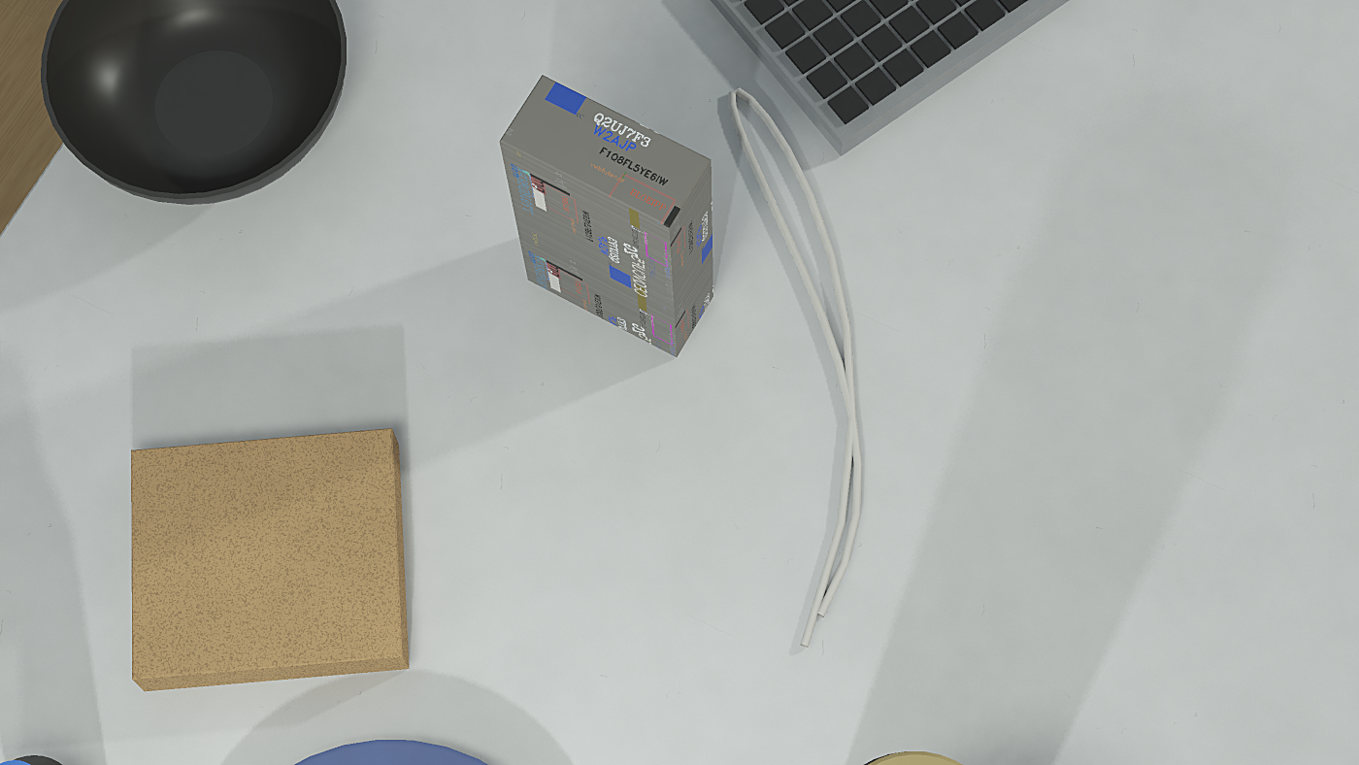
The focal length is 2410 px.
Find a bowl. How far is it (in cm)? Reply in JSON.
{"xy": [192, 90], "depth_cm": 133.5}
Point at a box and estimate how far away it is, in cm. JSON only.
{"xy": [267, 560], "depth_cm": 121.7}
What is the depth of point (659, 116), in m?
1.329
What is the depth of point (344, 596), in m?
1.210
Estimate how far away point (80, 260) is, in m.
1.306
